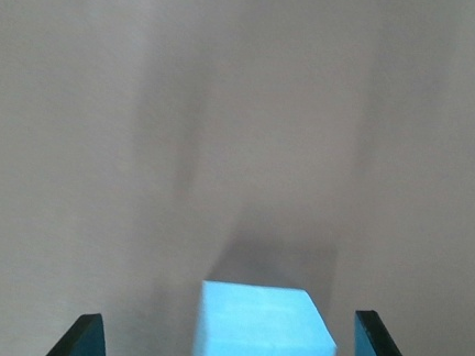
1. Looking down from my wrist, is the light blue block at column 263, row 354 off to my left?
nope
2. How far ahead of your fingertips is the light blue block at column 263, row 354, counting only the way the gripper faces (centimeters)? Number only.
0.7
